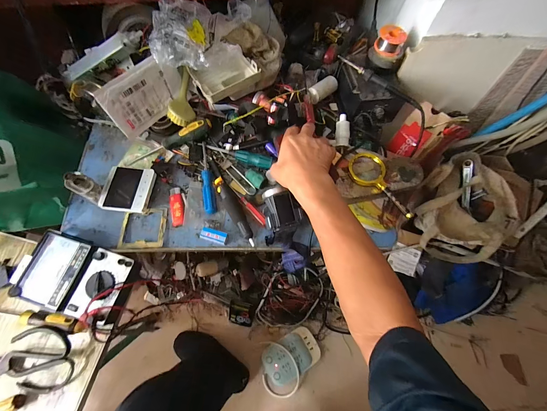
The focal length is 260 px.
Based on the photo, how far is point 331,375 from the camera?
0.821 meters

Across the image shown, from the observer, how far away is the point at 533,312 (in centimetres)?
97.7

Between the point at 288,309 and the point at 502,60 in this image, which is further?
the point at 288,309

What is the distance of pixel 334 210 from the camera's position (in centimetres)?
37.0

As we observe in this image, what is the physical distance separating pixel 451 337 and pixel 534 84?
785 mm

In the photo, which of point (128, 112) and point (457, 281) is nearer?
point (128, 112)

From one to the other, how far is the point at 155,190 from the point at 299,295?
0.557 meters

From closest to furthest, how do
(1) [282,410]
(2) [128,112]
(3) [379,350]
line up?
(3) [379,350] → (2) [128,112] → (1) [282,410]

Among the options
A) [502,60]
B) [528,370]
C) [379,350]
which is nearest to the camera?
[379,350]

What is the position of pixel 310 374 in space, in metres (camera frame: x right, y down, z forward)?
(0.120, 0.553, 0.845)

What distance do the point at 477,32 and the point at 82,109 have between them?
2.741 feet

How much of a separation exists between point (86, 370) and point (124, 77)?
0.499 metres

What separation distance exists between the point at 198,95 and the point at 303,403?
945mm

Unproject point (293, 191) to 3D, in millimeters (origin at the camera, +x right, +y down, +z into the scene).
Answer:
(31, -21, 399)

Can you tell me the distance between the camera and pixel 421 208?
2.201 ft

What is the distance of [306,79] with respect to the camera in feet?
2.033

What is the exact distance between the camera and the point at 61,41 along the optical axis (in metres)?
0.705

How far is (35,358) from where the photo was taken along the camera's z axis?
420 millimetres

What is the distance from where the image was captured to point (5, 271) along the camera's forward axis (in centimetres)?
46.1

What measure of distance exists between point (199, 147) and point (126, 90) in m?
0.163

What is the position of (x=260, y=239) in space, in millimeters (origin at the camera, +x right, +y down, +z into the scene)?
(-26, 68, 514)

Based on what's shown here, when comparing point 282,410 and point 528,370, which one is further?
point 528,370

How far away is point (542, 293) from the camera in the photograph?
94.1 centimetres
